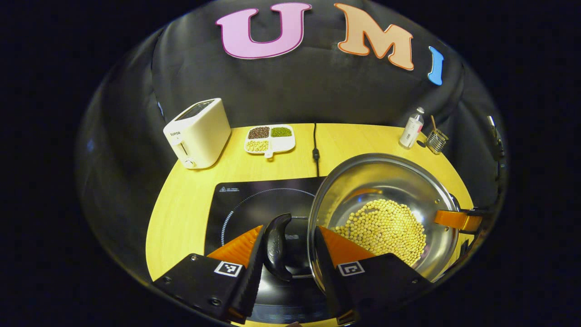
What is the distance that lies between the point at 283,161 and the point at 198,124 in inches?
9.26

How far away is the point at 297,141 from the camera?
43.1 centimetres

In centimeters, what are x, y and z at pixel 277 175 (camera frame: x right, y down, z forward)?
(-3.3, 2.4, 33.7)

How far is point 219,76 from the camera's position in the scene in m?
0.353

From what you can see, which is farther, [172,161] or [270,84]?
[172,161]

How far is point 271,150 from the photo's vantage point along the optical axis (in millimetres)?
383

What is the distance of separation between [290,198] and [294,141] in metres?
0.222

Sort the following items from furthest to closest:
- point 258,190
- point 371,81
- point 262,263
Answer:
point 371,81
point 258,190
point 262,263

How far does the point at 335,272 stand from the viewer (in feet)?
0.199

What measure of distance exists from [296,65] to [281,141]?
0.931ft

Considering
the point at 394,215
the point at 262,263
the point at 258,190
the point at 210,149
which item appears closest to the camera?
the point at 262,263

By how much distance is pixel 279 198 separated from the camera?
0.789ft

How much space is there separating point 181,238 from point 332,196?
31.5 cm

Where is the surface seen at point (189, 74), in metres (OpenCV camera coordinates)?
(-0.361, -0.368, 0.313)

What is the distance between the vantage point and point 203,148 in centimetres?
30.7

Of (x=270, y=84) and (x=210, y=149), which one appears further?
(x=270, y=84)

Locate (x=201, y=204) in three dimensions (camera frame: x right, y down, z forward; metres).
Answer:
(-0.204, 0.098, 0.274)

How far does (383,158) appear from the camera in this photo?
0.179m

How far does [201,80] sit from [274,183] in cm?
47.9

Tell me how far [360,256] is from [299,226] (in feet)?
0.433

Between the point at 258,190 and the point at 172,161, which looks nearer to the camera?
the point at 258,190

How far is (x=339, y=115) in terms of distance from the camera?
503 millimetres

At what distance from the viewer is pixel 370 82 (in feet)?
1.233
